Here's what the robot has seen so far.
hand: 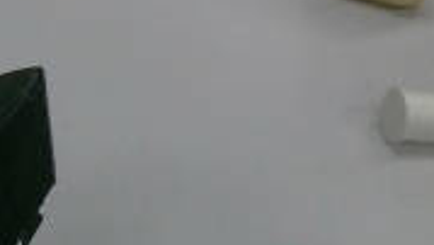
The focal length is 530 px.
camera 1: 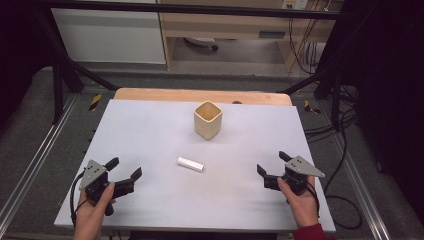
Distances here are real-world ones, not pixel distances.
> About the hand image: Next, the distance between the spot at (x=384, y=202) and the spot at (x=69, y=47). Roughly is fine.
7 inches
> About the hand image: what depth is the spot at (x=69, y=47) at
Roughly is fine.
11 inches
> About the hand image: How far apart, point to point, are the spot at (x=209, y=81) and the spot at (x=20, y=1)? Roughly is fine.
5 inches
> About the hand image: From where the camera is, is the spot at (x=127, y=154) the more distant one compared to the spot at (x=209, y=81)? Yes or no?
no
